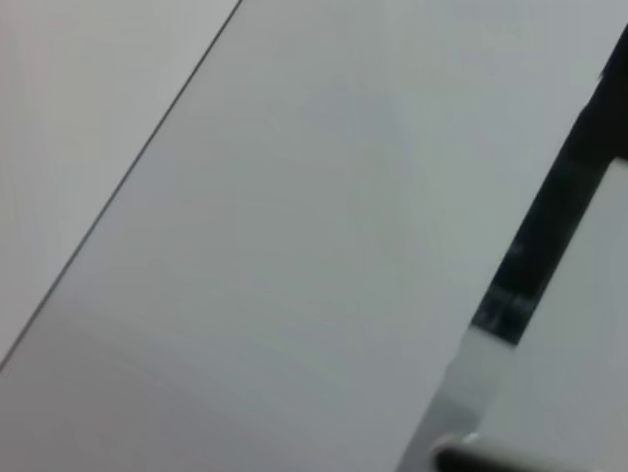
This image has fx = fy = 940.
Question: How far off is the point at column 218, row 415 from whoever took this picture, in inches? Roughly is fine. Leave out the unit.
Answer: 36

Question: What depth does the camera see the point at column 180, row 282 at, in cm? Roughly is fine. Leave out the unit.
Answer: 95

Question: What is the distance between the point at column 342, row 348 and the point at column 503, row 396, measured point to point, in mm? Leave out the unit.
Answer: 609

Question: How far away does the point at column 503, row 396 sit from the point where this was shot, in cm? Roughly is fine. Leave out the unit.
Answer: 146

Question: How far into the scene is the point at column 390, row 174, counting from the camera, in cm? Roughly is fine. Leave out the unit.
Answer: 98

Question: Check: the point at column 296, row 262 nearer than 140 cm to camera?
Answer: Yes

